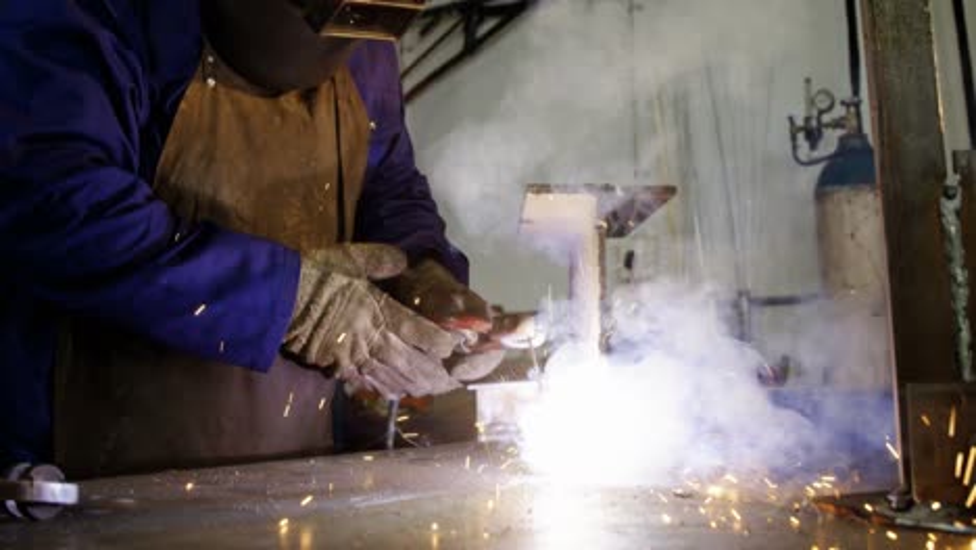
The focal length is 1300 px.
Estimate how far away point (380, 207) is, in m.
2.573
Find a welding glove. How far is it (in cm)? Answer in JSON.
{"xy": [366, 326], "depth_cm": 215.3}
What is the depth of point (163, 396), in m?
2.165
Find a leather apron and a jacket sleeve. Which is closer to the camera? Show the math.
Leather apron: pixel (251, 196), depth ≈ 224.3 cm
Jacket sleeve: pixel (397, 171), depth ≈ 262.8 cm
Compare the depths: 224.3 < 262.8
Closer to the camera: leather apron
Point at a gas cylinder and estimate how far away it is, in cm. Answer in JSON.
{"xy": [854, 267], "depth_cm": 406.4}
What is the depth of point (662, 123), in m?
4.708
